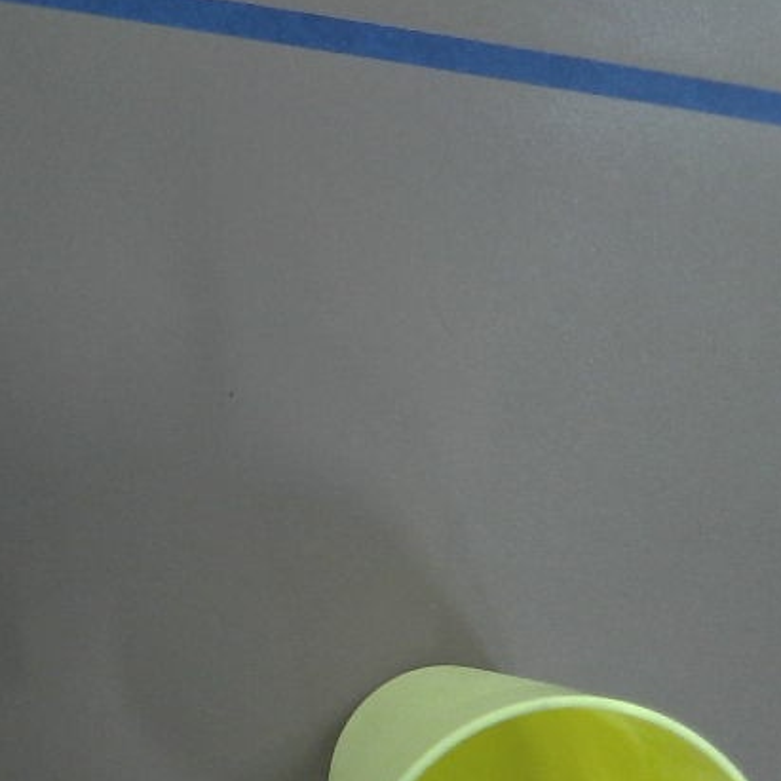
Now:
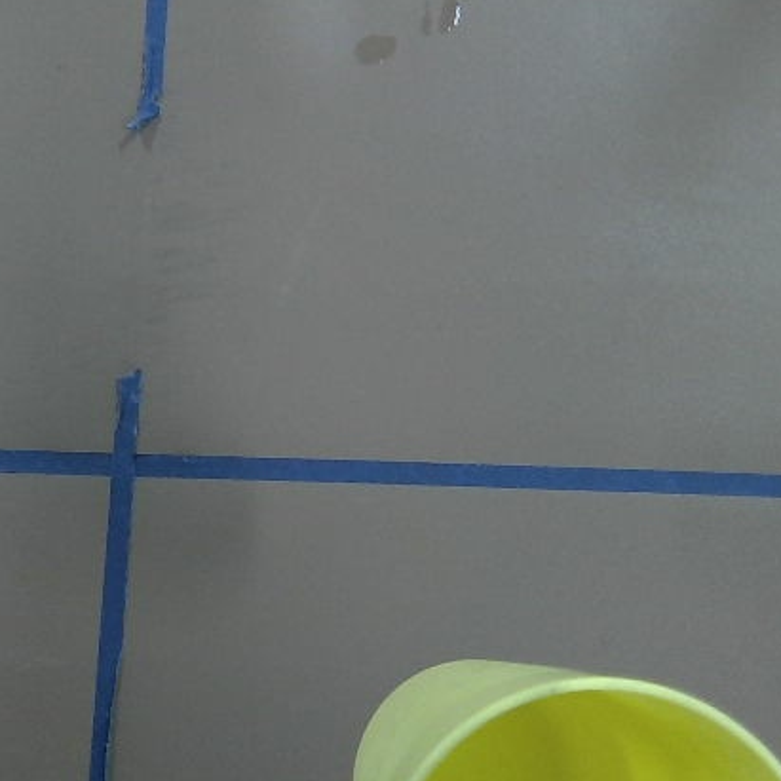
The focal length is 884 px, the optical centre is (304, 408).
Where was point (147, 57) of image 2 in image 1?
out of view
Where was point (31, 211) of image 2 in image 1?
out of view
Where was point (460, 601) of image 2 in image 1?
[346, 229]
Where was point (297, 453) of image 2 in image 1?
out of view
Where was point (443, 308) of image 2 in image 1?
out of view
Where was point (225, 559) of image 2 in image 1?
out of view
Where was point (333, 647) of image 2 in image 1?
[138, 273]
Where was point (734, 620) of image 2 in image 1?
[750, 304]
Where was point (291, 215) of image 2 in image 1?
out of view
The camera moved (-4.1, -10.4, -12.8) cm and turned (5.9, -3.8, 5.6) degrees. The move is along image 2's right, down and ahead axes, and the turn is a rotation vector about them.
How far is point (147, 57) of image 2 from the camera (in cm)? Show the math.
Match in image 1: out of view, so can't triangulate
Depth: about 41.2 cm
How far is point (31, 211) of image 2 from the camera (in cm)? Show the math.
Match in image 1: out of view, so can't triangulate
Depth: about 39.5 cm
